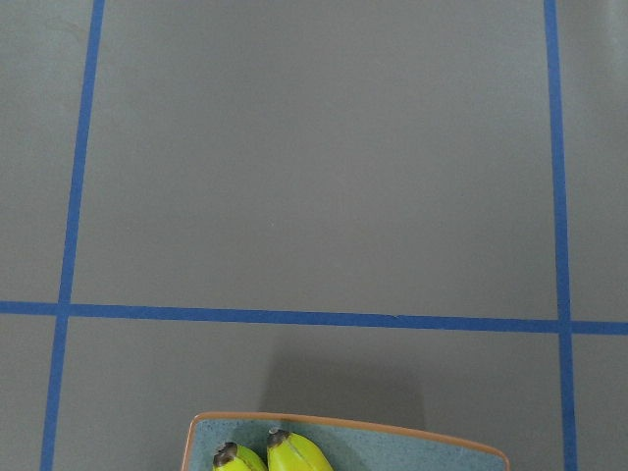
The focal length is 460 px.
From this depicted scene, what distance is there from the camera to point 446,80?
0.393 meters

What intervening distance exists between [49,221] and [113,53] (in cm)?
15.8

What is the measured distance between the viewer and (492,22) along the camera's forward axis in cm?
39.9

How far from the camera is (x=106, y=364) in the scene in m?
0.369

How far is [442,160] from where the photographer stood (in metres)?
0.383

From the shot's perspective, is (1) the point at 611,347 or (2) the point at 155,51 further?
(2) the point at 155,51

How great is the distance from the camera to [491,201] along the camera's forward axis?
377mm

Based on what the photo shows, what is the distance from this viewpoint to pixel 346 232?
0.377 m

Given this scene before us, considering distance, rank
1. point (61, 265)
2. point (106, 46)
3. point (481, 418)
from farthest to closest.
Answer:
1. point (106, 46)
2. point (61, 265)
3. point (481, 418)

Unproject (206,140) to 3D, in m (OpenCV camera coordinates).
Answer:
(-0.092, -0.083, 0.392)

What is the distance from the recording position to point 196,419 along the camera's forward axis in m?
0.295

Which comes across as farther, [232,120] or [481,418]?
[232,120]

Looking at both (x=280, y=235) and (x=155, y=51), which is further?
(x=155, y=51)

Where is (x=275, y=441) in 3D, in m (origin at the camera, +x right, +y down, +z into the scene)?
(-0.024, 0.128, 0.286)

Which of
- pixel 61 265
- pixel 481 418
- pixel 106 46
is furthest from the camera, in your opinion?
pixel 106 46

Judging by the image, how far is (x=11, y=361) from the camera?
372 millimetres

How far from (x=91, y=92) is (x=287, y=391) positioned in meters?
0.307

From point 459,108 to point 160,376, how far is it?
33.4cm

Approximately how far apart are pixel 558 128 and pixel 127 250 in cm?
37.8

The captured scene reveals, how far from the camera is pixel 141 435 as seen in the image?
36.1cm

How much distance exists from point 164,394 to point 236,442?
0.095 metres

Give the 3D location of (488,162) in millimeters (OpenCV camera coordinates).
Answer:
(146, -63, 382)

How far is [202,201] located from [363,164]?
13.9 centimetres
